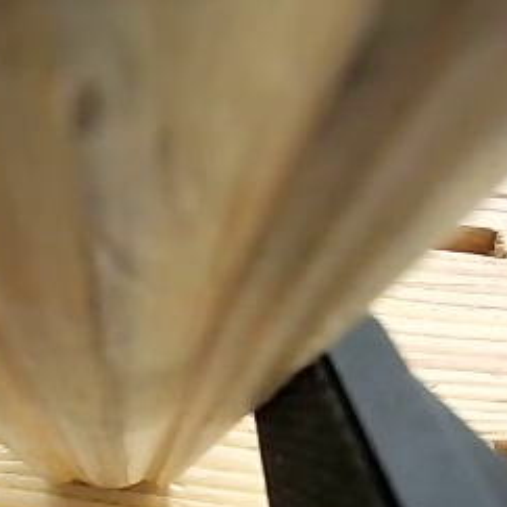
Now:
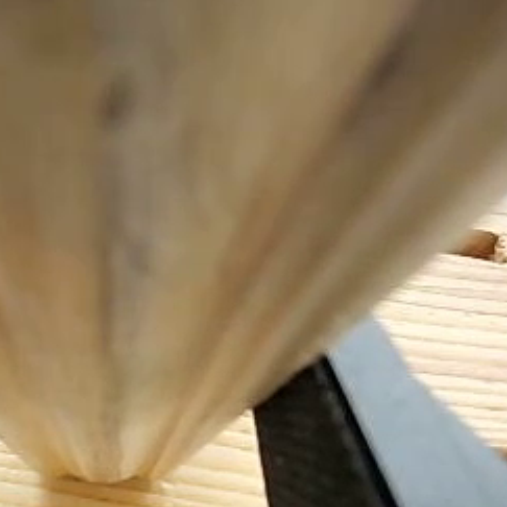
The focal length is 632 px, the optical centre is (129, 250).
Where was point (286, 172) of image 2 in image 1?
moved
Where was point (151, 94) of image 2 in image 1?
moved
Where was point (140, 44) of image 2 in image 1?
moved
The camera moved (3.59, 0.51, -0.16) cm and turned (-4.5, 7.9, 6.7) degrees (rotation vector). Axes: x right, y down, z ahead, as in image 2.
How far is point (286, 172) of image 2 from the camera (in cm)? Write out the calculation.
In image 1: it moved, so can't triangulate
Depth ~ 4.8 cm
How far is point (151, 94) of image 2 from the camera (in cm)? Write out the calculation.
In image 1: it moved, so can't triangulate
Depth ~ 4.2 cm
